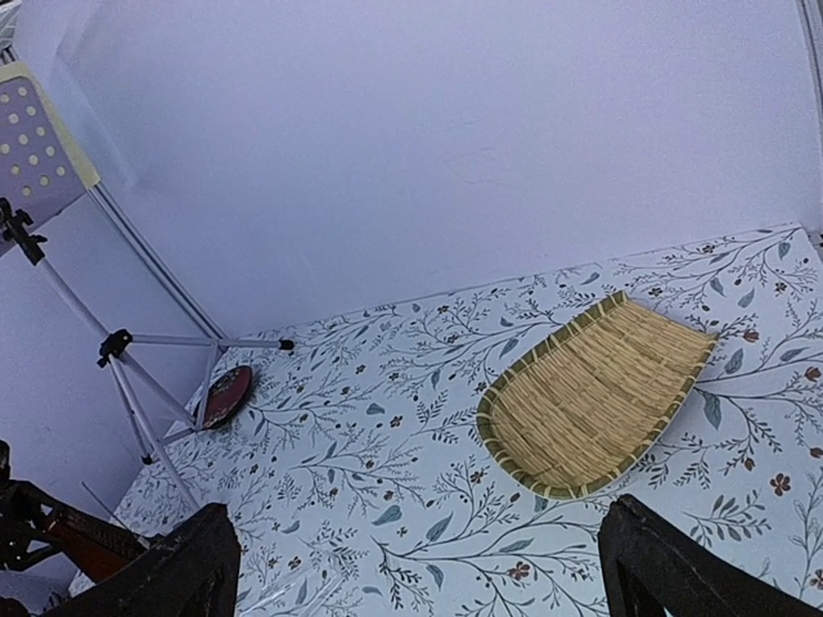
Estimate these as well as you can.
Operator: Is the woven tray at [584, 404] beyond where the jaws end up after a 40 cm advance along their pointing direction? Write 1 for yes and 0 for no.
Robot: 0
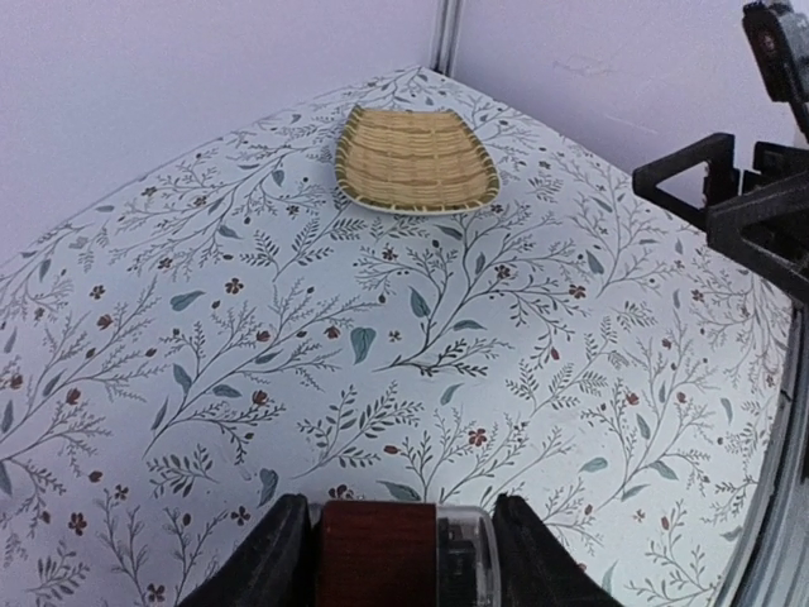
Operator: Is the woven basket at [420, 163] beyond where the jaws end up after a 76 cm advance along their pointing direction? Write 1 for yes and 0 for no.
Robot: 0
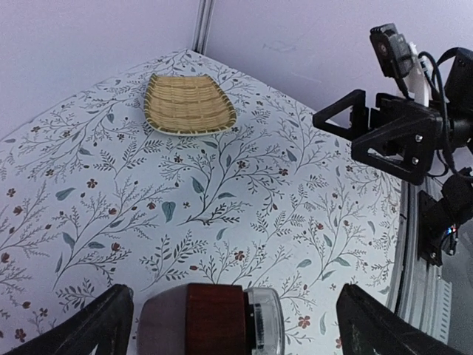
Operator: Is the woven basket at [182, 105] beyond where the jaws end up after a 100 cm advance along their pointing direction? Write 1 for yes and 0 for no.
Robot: 0
